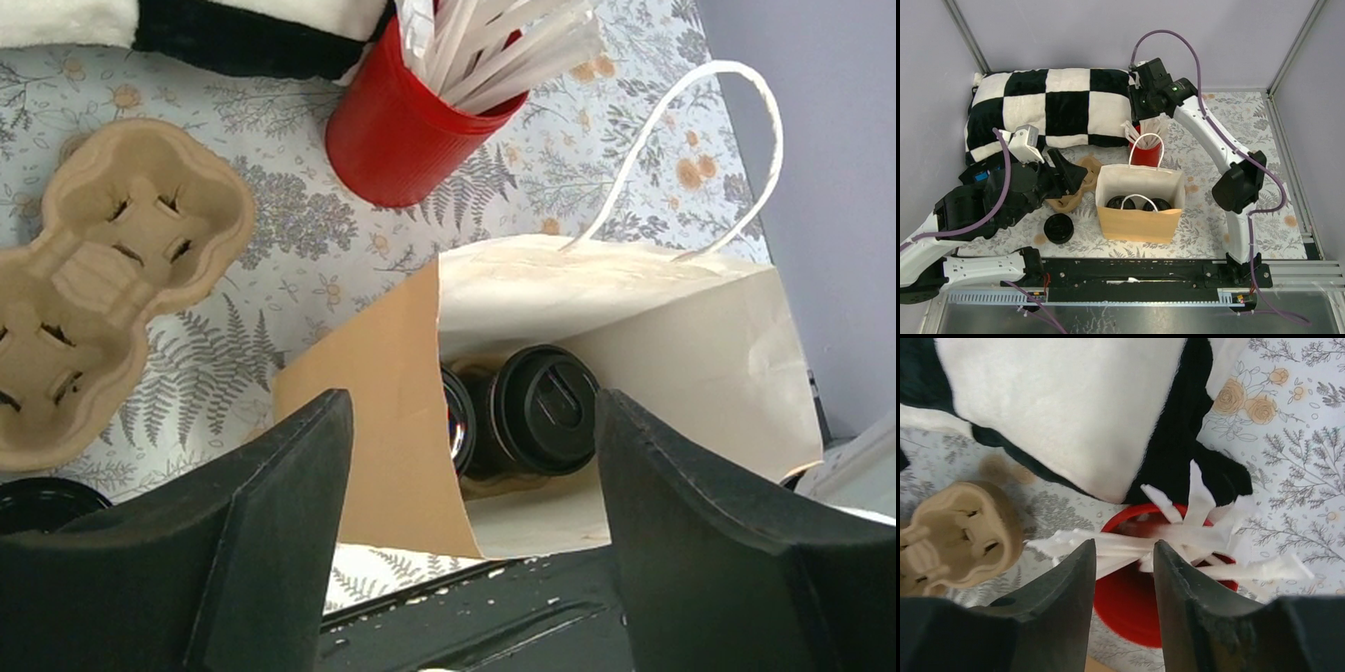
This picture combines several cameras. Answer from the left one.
Seen from the wrist camera, the cardboard cup carrier near 66,291 is offset from the fingertips by 9.0 in left.
The cardboard cup carrier near 66,291 lies ahead of the gripper tips, along the gripper axis, by 6.2 in.
